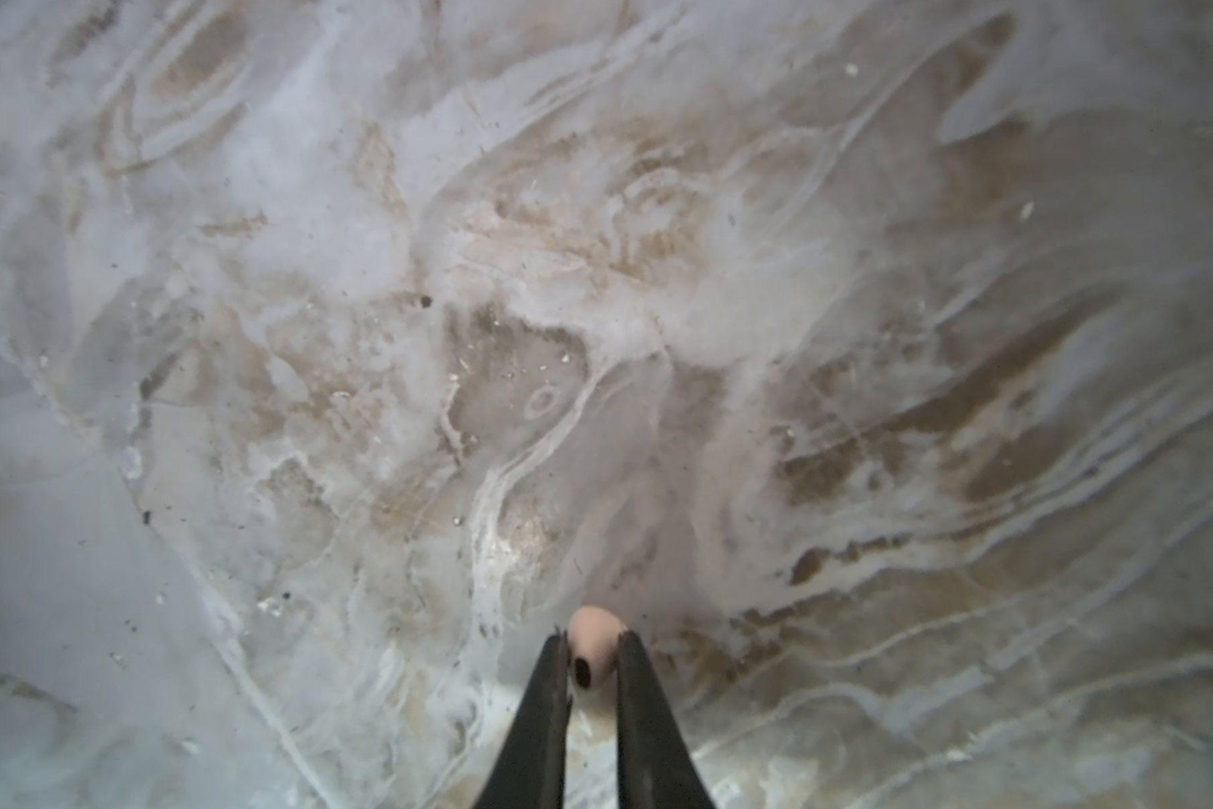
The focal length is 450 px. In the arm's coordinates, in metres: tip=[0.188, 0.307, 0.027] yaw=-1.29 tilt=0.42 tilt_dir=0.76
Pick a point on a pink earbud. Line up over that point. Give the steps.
Pink earbud: pixel (591, 625)
Spot straight below the gripper: (594, 636)
Error right in the picture ≈ -0.001 m
Error up in the picture ≈ 0.001 m
Picture right, in the arm's axes = (cos(yaw), sin(yaw)) = (cos(-1.29), sin(-1.29)) = (0.277, -0.961)
Picture up, in the arm's axes = (-sin(yaw), cos(yaw)) = (0.961, 0.277)
Move = error right · picture right + error up · picture up = -0.001 · (0.277, -0.961) + 0.001 · (0.961, 0.277) = (0.001, 0.001) m
New position = tip + move = (0.188, 0.307) + (0.001, 0.001) = (0.189, 0.308) m
Length of the move = √(0.001² + 0.001²) = 0.001 m
Lined up before moving (within 0.02 m)? 0.001 < 0.02, so yes
